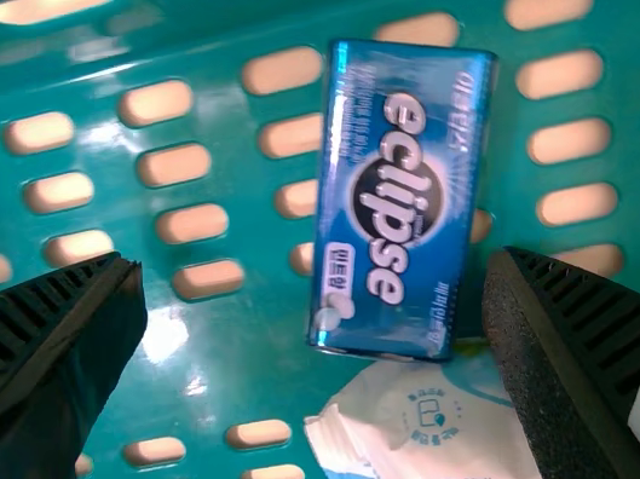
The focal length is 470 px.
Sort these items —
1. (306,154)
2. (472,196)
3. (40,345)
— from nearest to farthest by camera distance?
(40,345) < (472,196) < (306,154)

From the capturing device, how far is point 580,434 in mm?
68

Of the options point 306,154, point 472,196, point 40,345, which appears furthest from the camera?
point 306,154

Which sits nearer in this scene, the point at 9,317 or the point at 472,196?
the point at 9,317

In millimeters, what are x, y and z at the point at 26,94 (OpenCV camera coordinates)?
(-85, -42, 138)

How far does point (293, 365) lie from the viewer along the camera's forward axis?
0.499 feet

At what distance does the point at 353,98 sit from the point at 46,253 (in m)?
0.109

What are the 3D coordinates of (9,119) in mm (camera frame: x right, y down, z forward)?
(-91, -35, 141)

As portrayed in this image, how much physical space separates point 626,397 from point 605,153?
80mm

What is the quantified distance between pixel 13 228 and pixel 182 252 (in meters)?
0.054

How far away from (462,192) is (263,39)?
0.068m

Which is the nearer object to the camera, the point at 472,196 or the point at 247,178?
the point at 472,196

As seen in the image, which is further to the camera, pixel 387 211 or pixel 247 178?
pixel 247 178

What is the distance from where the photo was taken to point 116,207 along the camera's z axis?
145mm

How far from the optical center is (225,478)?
0.168 metres

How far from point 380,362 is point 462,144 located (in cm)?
6.4

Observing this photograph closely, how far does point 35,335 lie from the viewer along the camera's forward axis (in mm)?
86

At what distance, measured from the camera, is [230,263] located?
14.5 centimetres

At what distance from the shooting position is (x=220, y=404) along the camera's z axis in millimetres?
159

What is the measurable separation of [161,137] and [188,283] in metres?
0.045

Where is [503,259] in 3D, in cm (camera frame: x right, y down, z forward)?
(4.4, 0.5, 11.1)

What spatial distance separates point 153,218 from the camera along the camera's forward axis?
0.474ft

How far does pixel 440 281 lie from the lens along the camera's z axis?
0.386 ft
